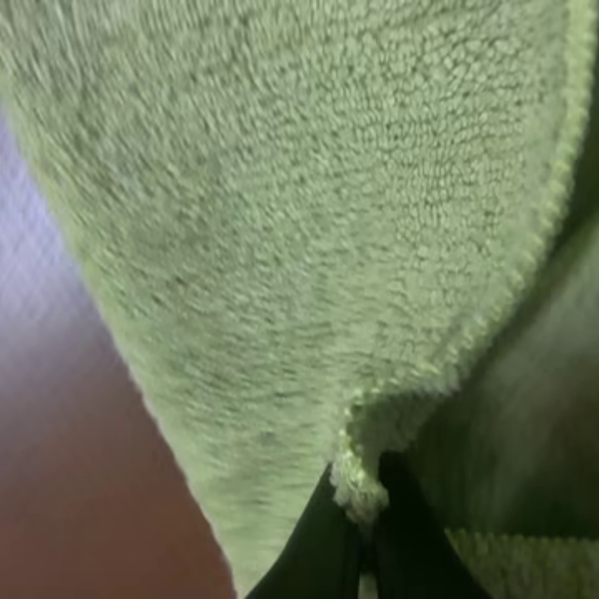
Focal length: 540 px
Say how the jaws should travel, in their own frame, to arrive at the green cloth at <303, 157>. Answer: 1.1 cm left; 5.2 cm up; 3.9 cm forward
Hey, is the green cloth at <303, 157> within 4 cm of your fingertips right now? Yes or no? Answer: no
